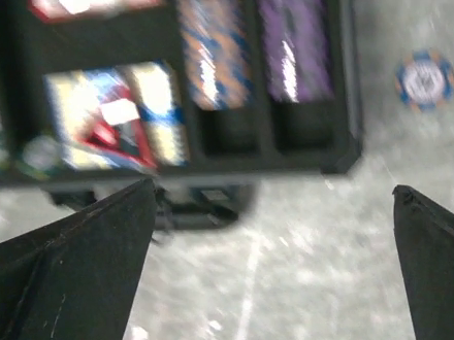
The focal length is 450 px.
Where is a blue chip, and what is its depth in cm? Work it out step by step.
Position in the image: (423, 76)
Opposite edges: (401, 100), (448, 62)
Size in the image = sqrt((448 - 401)**2 + (100 - 62)**2) = 60 px
Real size ~ 4.1 cm
Depth = focal length * real size / size in the image = 450 * 4.1 / 60 = 30.7 cm
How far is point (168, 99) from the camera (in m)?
0.298
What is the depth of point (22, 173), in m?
0.345
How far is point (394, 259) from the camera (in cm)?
35.4
